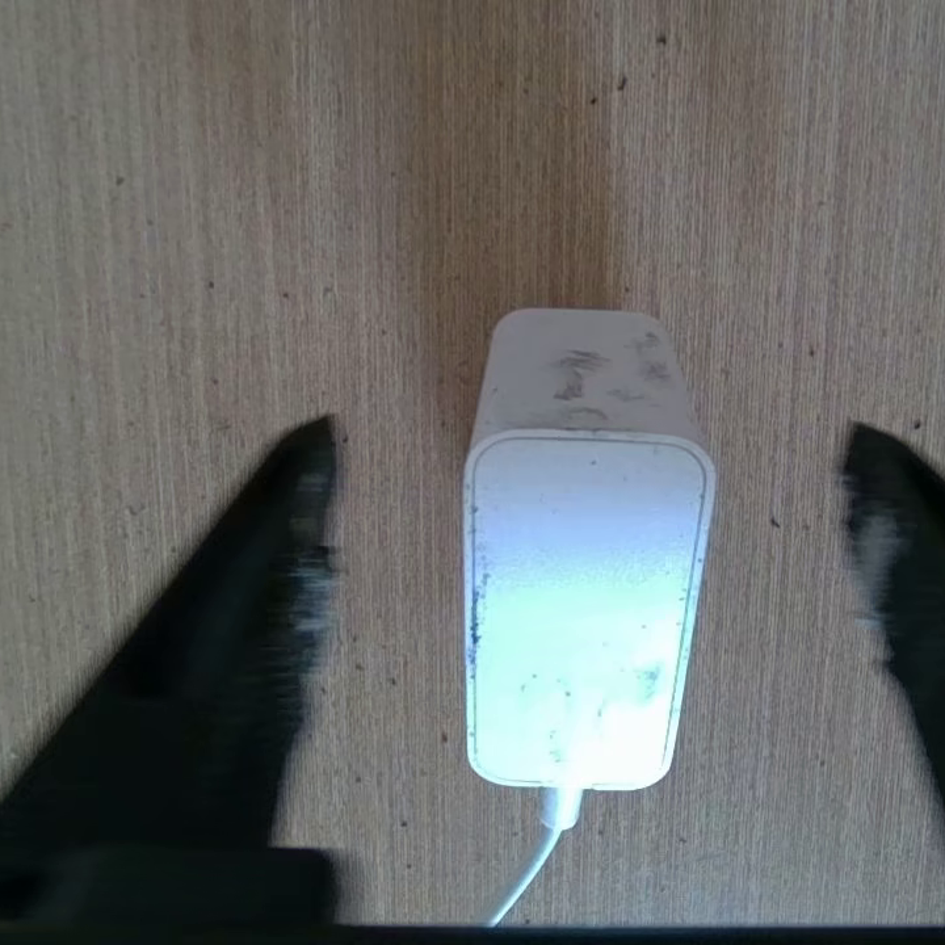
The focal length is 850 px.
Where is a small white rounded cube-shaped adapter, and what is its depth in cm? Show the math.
Location: (591, 474)
Opposite edges: (465, 545), (704, 553)
Span in pixels = √((704 - 465)² + (553 - 545)²) = 239 px
True span ≈ 3.0 cm
Distance from the camera = focal length · true span / span in pixels = 850 · 3.0 / 239 = 10.7 cm
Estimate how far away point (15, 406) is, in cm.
16.5
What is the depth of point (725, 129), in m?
0.15
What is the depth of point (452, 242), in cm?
15.6
